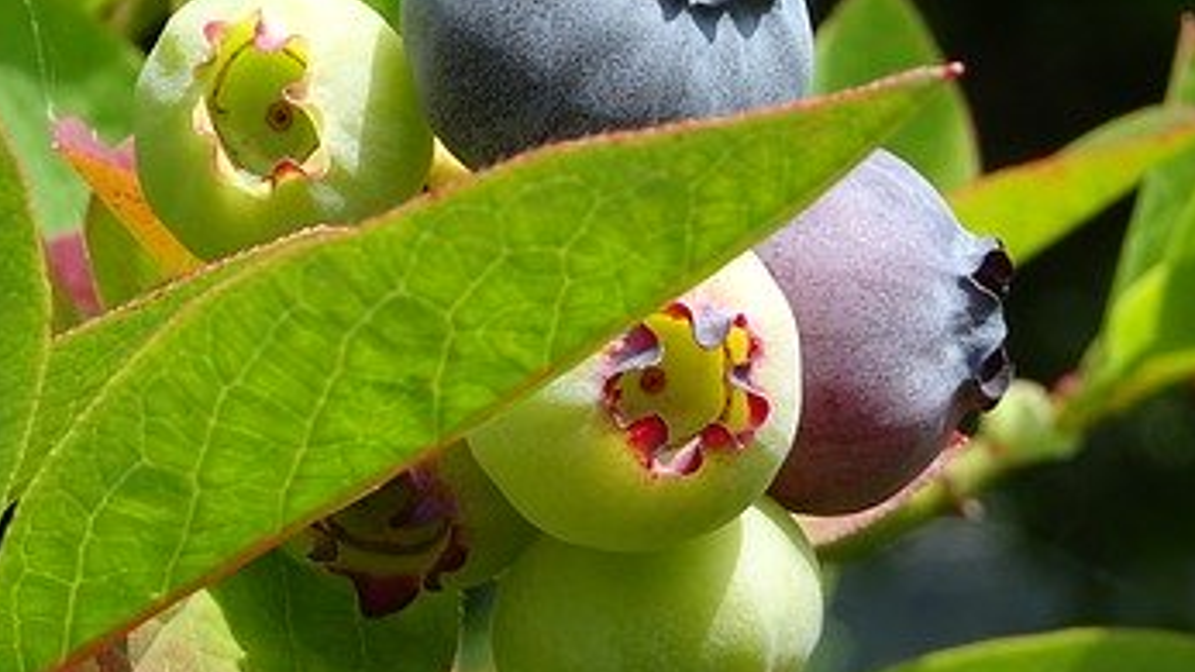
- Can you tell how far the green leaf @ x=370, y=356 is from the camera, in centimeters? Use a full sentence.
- The z-distance from the camera to the green leaf @ x=370, y=356 is 14.9 centimeters.
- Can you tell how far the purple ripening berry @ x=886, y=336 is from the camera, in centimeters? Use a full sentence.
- The z-distance from the camera to the purple ripening berry @ x=886, y=336 is 16.8 centimeters.
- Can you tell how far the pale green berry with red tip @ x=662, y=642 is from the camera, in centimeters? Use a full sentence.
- The z-distance from the camera to the pale green berry with red tip @ x=662, y=642 is 16.6 centimeters.
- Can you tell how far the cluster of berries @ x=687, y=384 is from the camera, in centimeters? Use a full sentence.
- The z-distance from the camera to the cluster of berries @ x=687, y=384 is 16.0 centimeters.
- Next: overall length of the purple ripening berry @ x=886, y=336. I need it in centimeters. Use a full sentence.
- The physical length of the purple ripening berry @ x=886, y=336 comes to roughly 1.3 centimeters.
